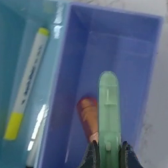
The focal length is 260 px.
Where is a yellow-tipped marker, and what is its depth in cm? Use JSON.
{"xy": [26, 80], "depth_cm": 28.1}
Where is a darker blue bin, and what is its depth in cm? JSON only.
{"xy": [124, 40], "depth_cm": 26.5}
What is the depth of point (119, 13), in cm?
20.1
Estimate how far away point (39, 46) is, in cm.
27.7
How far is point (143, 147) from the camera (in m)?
0.267
